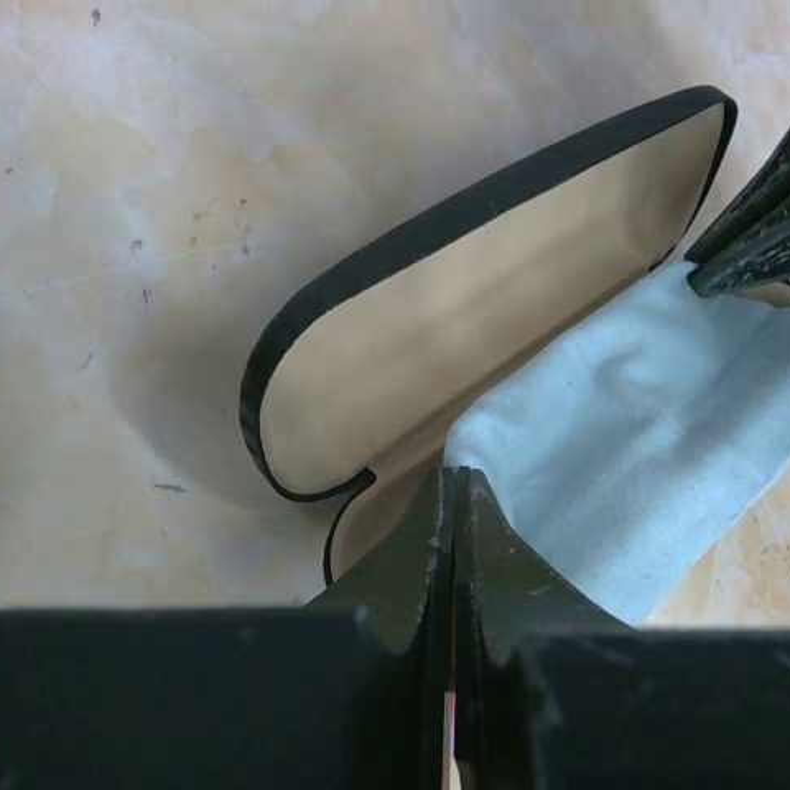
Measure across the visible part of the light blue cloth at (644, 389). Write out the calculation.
Actual size ~ 5.9 cm
Opposite edges: (578, 326), (757, 496)
Size in pixels = sqrt((757 - 578)**2 + (496 - 326)**2) = 247 px
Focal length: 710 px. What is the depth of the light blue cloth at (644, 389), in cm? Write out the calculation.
Distance = focal length * actual size / size in pixels = 710 * 5.9 / 247 = 17.0 cm
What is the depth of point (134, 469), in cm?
15.8
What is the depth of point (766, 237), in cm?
18.1
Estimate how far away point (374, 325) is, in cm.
17.4
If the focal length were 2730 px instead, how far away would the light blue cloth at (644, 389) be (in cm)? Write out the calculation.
Distance = focal length * actual size / size in pixels = 2730 * 5.9 / 247 = 65.2 cm
